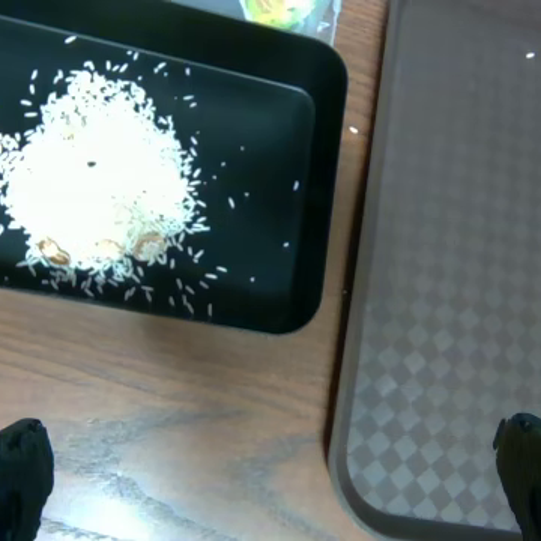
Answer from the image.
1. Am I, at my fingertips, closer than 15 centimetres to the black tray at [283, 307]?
No.
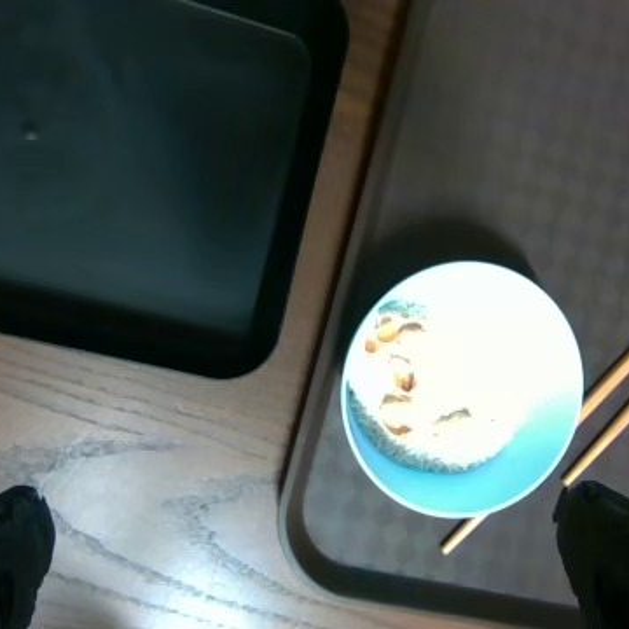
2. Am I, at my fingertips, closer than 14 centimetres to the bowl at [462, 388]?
No.
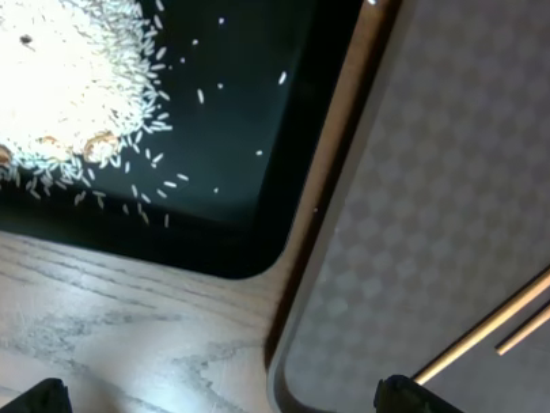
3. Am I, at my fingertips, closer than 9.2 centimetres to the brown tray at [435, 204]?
No.
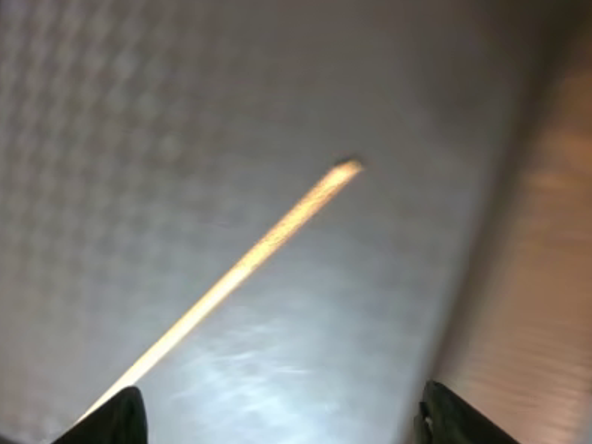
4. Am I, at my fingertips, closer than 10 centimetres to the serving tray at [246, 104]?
No.
